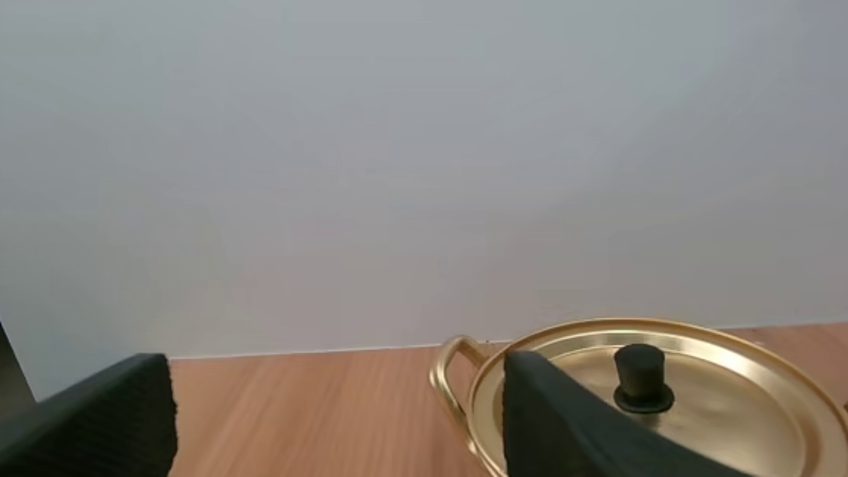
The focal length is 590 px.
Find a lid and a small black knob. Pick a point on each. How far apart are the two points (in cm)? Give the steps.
Lid: at (707, 389), depth: about 28.7 cm
Small black knob: at (642, 391), depth: about 27.4 cm
Offset in the image plane: about 3.8 cm
Depth offset = 28.7 - 27.4 = 1.3 cm
Straight-line distance = sqrt(offset in the image plane^2 + depth offset^2) = sqrt(3.8^2 + 1.3^2) = 4.0 cm
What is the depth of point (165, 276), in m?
0.511
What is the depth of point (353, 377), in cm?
47.2
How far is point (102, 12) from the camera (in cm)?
43.0
